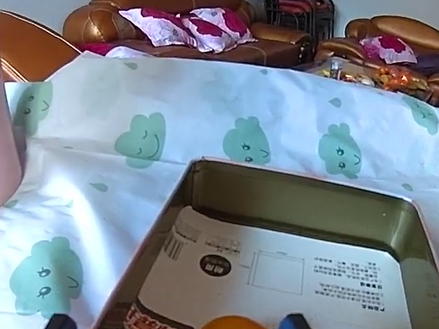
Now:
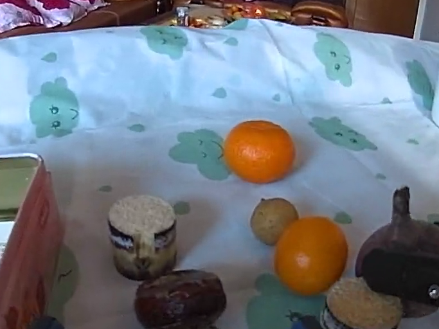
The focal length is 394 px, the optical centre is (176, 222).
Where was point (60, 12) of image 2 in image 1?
[213, 39]
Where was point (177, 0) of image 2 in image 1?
[320, 50]
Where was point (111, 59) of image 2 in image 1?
[385, 120]
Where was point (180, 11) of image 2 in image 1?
[333, 63]
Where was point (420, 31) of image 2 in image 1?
out of view
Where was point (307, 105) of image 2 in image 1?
out of view
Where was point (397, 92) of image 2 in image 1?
out of view
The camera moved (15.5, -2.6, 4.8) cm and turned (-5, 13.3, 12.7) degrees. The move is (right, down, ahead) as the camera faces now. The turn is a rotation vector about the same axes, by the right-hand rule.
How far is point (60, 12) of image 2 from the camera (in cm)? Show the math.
Same point in image 1: (213, 39)
Lens distortion: too large to triangulate
Depth ≈ 226.6 cm
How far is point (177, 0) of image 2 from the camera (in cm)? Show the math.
Same point in image 1: (320, 50)
Lens distortion: too large to triangulate
Depth ≈ 306.8 cm
